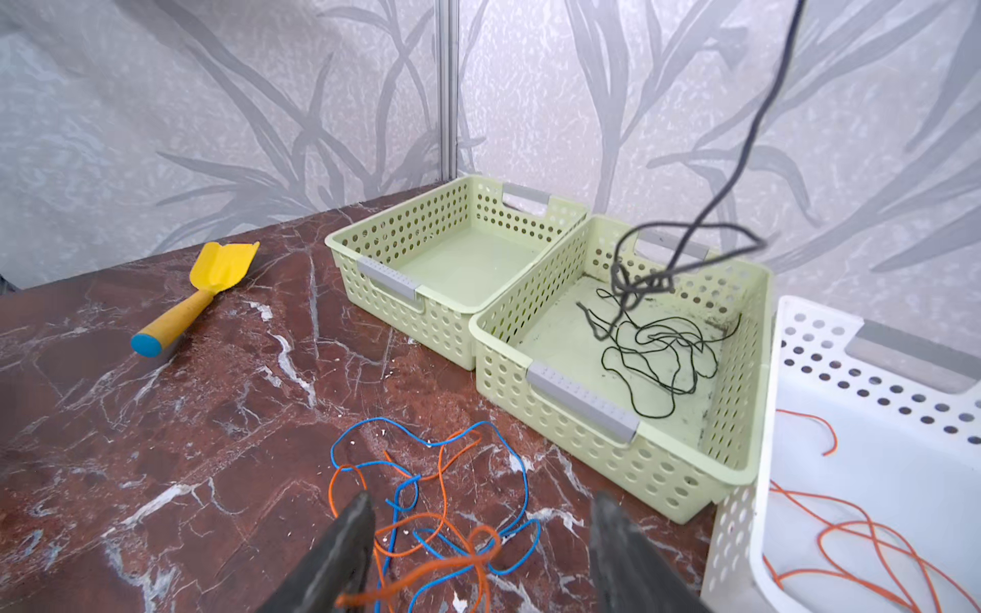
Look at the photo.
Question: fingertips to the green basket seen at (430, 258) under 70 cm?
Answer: yep

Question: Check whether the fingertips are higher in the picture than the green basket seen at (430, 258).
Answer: nope

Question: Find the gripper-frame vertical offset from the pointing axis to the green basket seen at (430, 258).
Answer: 7.8 cm down

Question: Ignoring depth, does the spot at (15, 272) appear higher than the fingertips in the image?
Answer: yep

